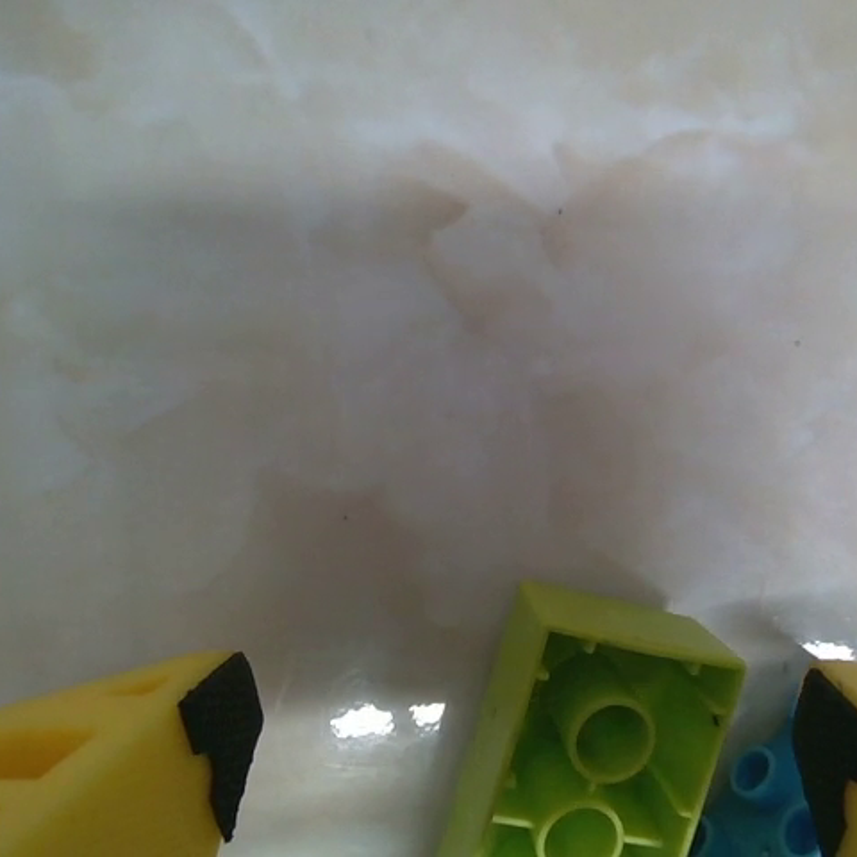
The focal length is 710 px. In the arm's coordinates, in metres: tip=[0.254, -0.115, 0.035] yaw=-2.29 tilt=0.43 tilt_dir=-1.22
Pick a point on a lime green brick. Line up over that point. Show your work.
Lime green brick: at (593, 732)
Going straight down, the gripper lands at: (509, 662)
Error right in the image ≈ 0.013 m
Error up in the image ≈ -0.011 m
Image right, in the arm's axes = (cos(yaw), sin(yaw)) = (cos(-2.29), sin(-2.29)) = (-0.659, -0.752)
Image up, in the arm's axes = (-sin(yaw), cos(yaw)) = (0.752, -0.659)
Move = error right × image right + error up × image up = 0.013 × (-0.659, -0.752) + (-0.011) × (0.752, -0.659) = (-0.017, -0.003) m
Target = tip + move = (0.254, -0.115) + (-0.017, -0.003) = (0.237, -0.118) m
Distance to move = √((-0.017)² + (-0.003)²) = 0.017 m
Lined up before the move (within 0.02 m)? 0.017 < 0.02, so yes
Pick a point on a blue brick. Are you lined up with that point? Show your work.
Blue brick: at (763, 804)
Going straight down, the gripper lands at: (509, 662)
Error right in the image ≈ 0.045 m
Error up in the image ≈ -0.031 m
Image right, in the arm's axes = (cos(yaw), sin(yaw)) = (cos(-2.29), sin(-2.29)) = (-0.659, -0.752)
Image up, in the arm's axes = (-sin(yaw), cos(yaw)) = (0.752, -0.659)
Move = error right × image right + error up × image up = 0.045 × (-0.659, -0.752) + (-0.031) × (0.752, -0.659) = (-0.053, -0.013) m
Target = tip + move = (0.254, -0.115) + (-0.053, -0.013) = (0.201, -0.128) m
Distance to move = √((-0.053)² + (-0.013)²) = 0.055 m
Lined up (within 0.02 m)? 0.055 ≥ 0.02, so no
